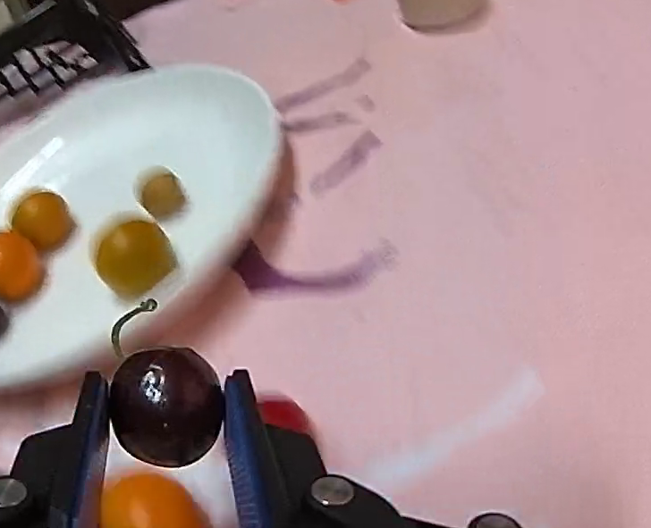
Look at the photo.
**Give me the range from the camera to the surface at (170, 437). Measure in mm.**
111

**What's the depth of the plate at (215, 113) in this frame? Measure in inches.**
13.0

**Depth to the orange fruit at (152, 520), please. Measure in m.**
0.153

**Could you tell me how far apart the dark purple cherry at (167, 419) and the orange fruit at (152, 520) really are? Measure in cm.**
6.7

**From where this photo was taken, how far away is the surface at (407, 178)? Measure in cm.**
26.5

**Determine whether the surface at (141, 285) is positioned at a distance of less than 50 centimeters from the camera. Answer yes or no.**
Yes.

